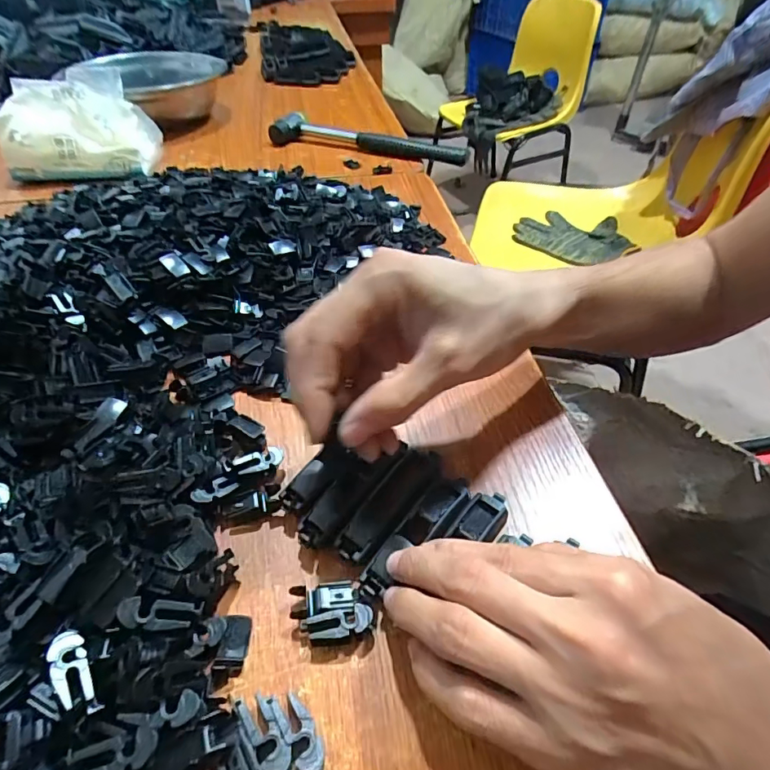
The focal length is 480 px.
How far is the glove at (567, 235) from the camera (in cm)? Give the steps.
Edge pixels: (512, 236), (639, 248)
Physical size ~ 22.1 cm
Apparent size = sqrt((639 - 512)**2 + (248 - 236)**2) = 128 px
Distance = focal length * physical size / apparent size = 480 * 22.1 / 128 = 82.9 cm
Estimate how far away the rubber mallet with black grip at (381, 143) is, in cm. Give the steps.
Edge pixels: (269, 127), (468, 150)
Physical size ~ 22.7 cm
Apparent size = sqrt((468 - 269)**2 + (150 - 127)**2) = 200 px
Distance = focal length * physical size / apparent size = 480 * 22.7 / 200 = 54.5 cm
